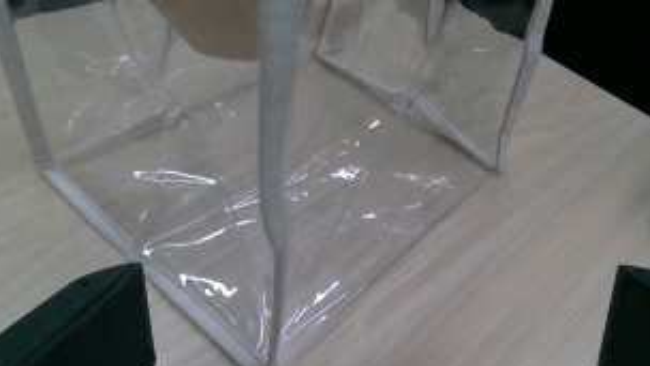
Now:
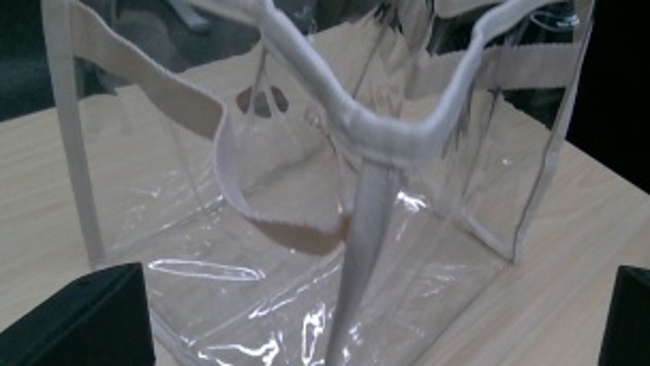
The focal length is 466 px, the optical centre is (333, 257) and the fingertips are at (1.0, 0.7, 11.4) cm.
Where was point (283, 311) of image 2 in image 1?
[246, 216]
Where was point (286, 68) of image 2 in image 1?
out of view
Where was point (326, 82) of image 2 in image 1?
out of view
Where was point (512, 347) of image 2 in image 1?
[495, 253]
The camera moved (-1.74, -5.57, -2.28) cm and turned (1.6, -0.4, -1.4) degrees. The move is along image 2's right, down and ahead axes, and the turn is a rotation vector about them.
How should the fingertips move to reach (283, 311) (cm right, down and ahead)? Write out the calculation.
In image 1: (246, 216)
Lens distortion: small
Corrected for the turn = (246, 216) rotated by (-1.6, 0.4, 1.4) degrees = (250, 227)
Shift in y = 227 - 311 = -84 px
Pixels from centre = 227 - 257 = -30 px
Depth = (focal length * move down - pixels from centre * move ahead) / shift = (466 * (-5.57) - (-30) * (-2.28)) / (-84) = (-2595.62 - 68.4) / (-84) = -2664.02 / (-84) = 31.7 cm
Right of the camera = (x - centre x) * depth / focal length = (283 - 333) * 31.7 / 466 = -3.4 cm
Down from the camera = (y - centre y) * depth / focal length = (311 - 257) * 31.7 / 466 = 3.7 cm
Offset = (right, down, depth) - fingertips = (-3.4, 3.7, 31.7) - (1.0, 0.7, 11.4) = (-4.4, 3.0, 20.3) cm
Would closing now pinch that exact spot? no
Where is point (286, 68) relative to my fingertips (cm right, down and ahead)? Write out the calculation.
In image 1: out of view, so can't triangulate
Depth by eye ~ 14.3 cm
Right of the camera = (x - centre x) * depth / focal length = (286 - 333) * 14.3 / 466 = -1.4 cm
Down from the camera = (y - centre y) * depth / focal length = (68 - 257) * 14.3 / 466 = -5.8 cm
Offset = (right, down, depth) - fingertips = (-1.4, -5.8, 14.3) - (1.0, 0.7, 11.4) = (-2.4, -6.5, 2.9) cm
Would closing now pinch that exact spot? no
